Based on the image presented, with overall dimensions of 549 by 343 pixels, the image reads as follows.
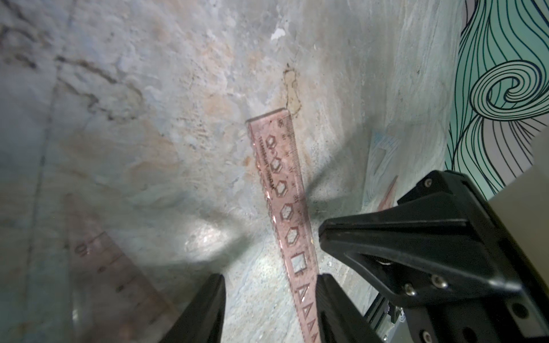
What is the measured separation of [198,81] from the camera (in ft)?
0.263

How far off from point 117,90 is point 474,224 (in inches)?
7.16

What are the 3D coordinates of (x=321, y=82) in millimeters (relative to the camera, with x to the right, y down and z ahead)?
(35, -59, 131)

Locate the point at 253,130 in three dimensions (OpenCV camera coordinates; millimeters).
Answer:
(-9, -22, 101)

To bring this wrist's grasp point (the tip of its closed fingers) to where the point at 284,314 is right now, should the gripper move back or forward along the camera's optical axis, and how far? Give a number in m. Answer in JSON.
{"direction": "forward", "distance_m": 0.044}

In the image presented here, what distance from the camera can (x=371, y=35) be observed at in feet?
0.545

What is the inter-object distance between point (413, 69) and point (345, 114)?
0.169 meters

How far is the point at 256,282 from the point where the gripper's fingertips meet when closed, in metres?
0.025

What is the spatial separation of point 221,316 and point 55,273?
0.204ft

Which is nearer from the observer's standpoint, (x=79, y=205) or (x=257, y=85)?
(x=79, y=205)

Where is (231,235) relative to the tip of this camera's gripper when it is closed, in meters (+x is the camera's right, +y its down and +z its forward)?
(-0.020, -0.021, 0.006)

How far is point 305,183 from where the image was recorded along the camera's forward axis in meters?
0.135

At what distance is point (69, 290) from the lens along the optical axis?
63 mm

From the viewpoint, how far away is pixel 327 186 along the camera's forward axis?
153 mm

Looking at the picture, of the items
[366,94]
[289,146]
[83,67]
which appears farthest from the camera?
[366,94]

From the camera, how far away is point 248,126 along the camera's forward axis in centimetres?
9.9

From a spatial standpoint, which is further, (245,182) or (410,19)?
(410,19)

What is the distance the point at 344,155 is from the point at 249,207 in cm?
10.0

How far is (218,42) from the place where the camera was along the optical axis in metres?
0.083

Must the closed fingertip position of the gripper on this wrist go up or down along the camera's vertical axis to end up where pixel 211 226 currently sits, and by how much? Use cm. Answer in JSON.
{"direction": "up", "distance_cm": 2.7}

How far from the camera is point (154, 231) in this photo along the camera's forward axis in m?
0.077

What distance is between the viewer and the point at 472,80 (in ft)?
1.464

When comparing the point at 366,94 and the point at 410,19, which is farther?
the point at 410,19

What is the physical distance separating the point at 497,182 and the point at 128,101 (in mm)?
722

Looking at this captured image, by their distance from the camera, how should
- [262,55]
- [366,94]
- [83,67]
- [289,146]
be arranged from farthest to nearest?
[366,94], [289,146], [262,55], [83,67]

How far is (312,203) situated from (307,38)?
0.334ft

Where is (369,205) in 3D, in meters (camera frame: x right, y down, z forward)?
(0.108, 0.031, 0.210)
